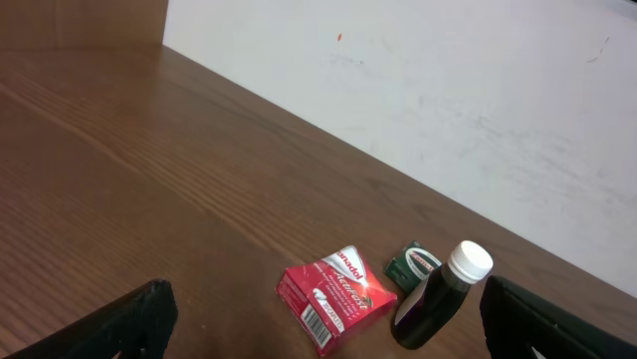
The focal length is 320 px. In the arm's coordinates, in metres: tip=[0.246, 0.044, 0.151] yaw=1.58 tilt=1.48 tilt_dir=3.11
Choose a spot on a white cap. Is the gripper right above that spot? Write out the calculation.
White cap: pixel (470, 262)
Going straight down, the gripper lands: below the picture
Gap right in the picture: about 0.153 m
Gap up in the picture: about 0.122 m
Picture right, in the arm's axes = (cos(yaw), sin(yaw)) = (cos(1.58), sin(1.58)) = (-0.009, 1.000)
Picture up, in the arm's axes = (-sin(yaw), cos(yaw)) = (-1.000, -0.009)
Move = gap right * picture right + gap up * picture up = 0.153 * (-0.009, 1.000) + 0.122 * (-1.000, -0.009) = (-0.123, 0.152) m
Goal = tip + move = (0.246, 0.044) + (-0.123, 0.152) = (0.123, 0.196) m
Length of the move = sqrt((-0.123)^2 + 0.152^2) = 0.196 m
Lined up (within 0.02 m)? 0.196 >= 0.02, so no
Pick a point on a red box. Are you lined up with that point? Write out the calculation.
Red box: pixel (330, 289)
Going straight down, the gripper lands: below the picture
Gap right in the picture: about 0.064 m
Gap up in the picture: about 0.120 m
Picture right, in the arm's axes = (cos(yaw), sin(yaw)) = (cos(1.58), sin(1.58)) = (-0.009, 1.000)
Picture up, in the arm's axes = (-sin(yaw), cos(yaw)) = (-1.000, -0.009)
Move = gap right * picture right + gap up * picture up = 0.064 * (-0.009, 1.000) + 0.120 * (-1.000, -0.009) = (-0.121, 0.063) m
Goal = tip + move = (0.246, 0.044) + (-0.121, 0.063) = (0.125, 0.107) m
Length of the move = sqrt((-0.121)^2 + 0.063^2) = 0.136 m
Lined up (within 0.02 m)? 0.136 >= 0.02, so no
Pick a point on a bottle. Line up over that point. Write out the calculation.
Bottle: pixel (432, 303)
Going straight down, the gripper lands: below the picture
Gap right in the picture: about 0.148 m
Gap up in the picture: about 0.116 m
Picture right, in the arm's axes = (cos(yaw), sin(yaw)) = (cos(1.58), sin(1.58)) = (-0.009, 1.000)
Picture up, in the arm's axes = (-sin(yaw), cos(yaw)) = (-1.000, -0.009)
Move = gap right * picture right + gap up * picture up = 0.148 * (-0.009, 1.000) + 0.116 * (-1.000, -0.009) = (-0.117, 0.147) m
Goal = tip + move = (0.246, 0.044) + (-0.117, 0.147) = (0.129, 0.191) m
Length of the move = sqrt((-0.117)^2 + 0.147^2) = 0.188 m
Lined up to begin with (within 0.02 m)? 0.188 >= 0.02, so no
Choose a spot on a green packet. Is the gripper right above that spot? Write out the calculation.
Green packet: pixel (414, 263)
Going straight down, the gripper lands: below the picture
Gap right in the picture: about 0.172 m
Gap up in the picture: about 0.196 m
Picture right, in the arm's axes = (cos(yaw), sin(yaw)) = (cos(1.58), sin(1.58)) = (-0.009, 1.000)
Picture up, in the arm's axes = (-sin(yaw), cos(yaw)) = (-1.000, -0.009)
Move = gap right * picture right + gap up * picture up = 0.172 * (-0.009, 1.000) + 0.196 * (-1.000, -0.009) = (-0.198, 0.170) m
Goal = tip + move = (0.246, 0.044) + (-0.198, 0.170) = (0.048, 0.214) m
Length of the move = sqrt((-0.198)^2 + 0.170^2) = 0.261 m
Lined up (within 0.02 m)? 0.261 >= 0.02, so no
